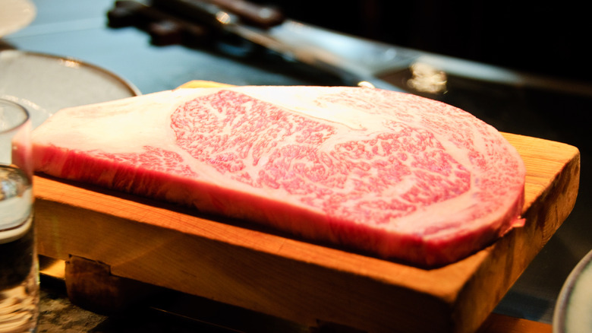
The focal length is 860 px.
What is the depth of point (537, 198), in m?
0.444
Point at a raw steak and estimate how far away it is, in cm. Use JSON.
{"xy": [303, 163], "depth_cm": 44.7}
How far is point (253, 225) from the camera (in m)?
0.428
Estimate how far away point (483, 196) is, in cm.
42.2
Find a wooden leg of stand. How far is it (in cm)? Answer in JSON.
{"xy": [102, 287], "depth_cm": 45.0}
